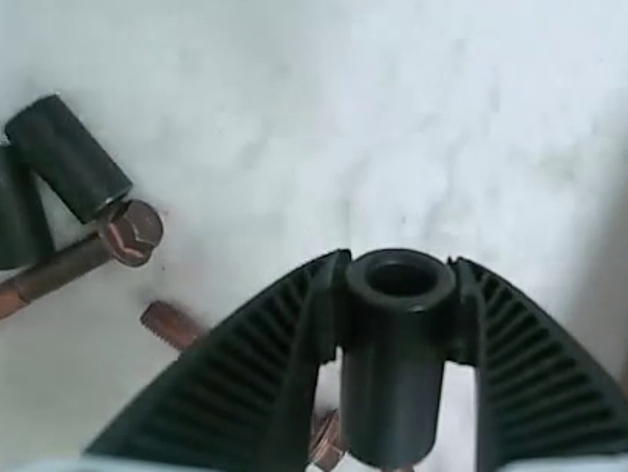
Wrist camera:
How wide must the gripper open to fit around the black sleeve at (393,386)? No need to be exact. 2 cm
